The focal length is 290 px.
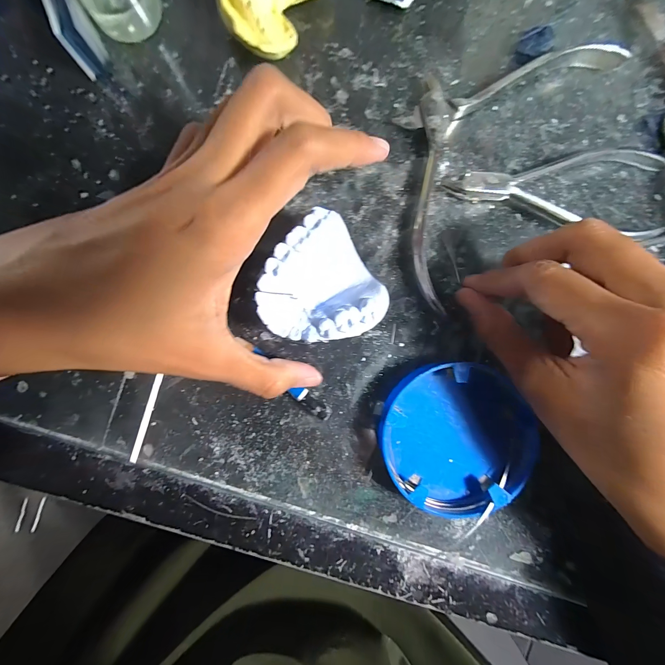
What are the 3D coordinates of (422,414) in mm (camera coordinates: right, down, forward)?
(50, 46, 160)

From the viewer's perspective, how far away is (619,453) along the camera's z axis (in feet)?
0.349

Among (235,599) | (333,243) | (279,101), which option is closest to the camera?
(279,101)

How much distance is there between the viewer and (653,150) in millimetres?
161

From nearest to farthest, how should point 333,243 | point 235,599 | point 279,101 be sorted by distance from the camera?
point 279,101 → point 333,243 → point 235,599

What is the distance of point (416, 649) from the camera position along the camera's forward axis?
206 mm

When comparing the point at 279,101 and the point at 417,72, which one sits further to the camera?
the point at 417,72

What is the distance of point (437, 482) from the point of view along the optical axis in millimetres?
161

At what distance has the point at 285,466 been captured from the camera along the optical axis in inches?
6.48

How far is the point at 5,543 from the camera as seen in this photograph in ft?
3.088

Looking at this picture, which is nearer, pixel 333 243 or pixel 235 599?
pixel 333 243

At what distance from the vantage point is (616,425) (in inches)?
4.06

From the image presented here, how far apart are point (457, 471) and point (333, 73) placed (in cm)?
23.1

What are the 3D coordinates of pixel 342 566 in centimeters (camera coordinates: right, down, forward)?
(0.6, 13.6, 16.6)

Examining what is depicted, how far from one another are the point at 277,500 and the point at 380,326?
11.6 centimetres

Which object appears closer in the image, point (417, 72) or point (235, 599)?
point (417, 72)

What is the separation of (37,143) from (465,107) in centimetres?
23.3

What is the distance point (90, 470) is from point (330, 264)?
0.176m

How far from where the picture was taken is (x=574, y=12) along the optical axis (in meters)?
0.159

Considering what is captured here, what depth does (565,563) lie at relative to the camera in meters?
0.169

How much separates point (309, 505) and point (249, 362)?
99mm

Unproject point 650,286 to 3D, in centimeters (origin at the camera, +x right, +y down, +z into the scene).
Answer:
(10.8, -1.6, 9.8)

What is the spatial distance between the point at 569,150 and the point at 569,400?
142 mm
